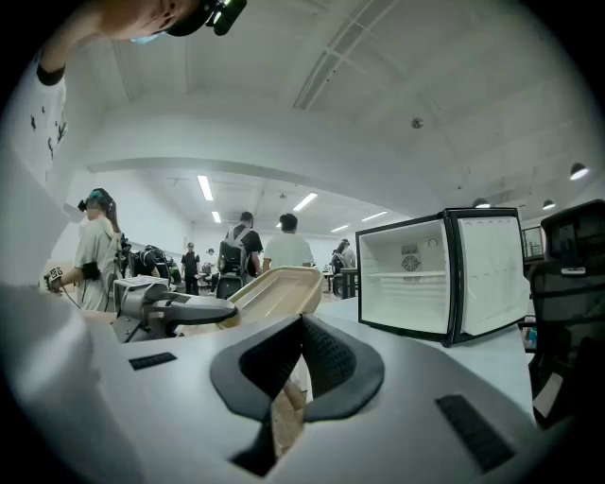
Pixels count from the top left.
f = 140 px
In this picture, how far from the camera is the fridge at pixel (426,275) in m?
0.45
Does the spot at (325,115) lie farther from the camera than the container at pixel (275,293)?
yes
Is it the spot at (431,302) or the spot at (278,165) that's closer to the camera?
spot at (431,302)
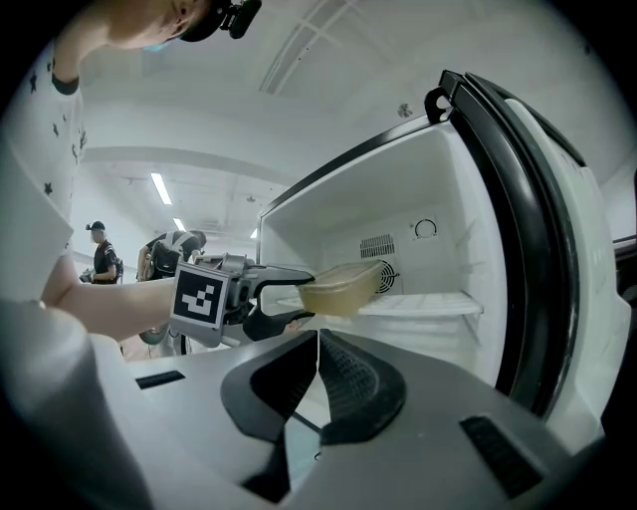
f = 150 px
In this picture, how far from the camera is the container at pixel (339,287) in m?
0.19
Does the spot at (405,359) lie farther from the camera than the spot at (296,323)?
no
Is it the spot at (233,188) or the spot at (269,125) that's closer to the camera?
spot at (269,125)
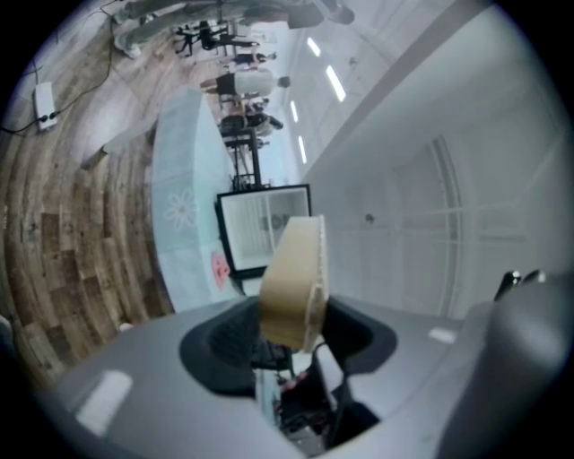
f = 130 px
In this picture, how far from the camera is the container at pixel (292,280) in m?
0.09
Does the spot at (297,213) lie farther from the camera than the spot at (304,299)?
yes
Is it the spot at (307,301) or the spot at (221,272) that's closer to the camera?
spot at (307,301)
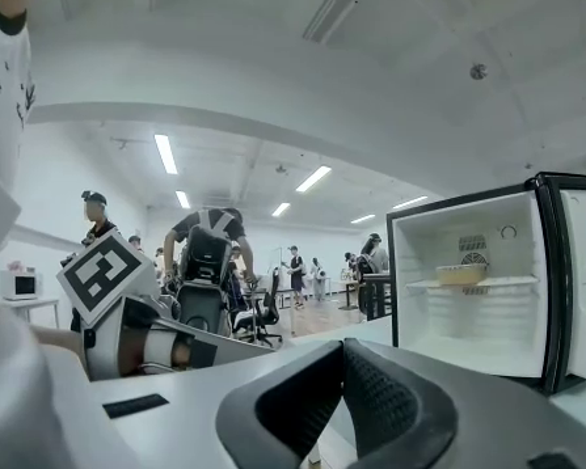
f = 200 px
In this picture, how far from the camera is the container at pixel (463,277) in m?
0.34
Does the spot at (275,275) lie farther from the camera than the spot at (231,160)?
no
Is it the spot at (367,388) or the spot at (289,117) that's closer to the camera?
spot at (367,388)
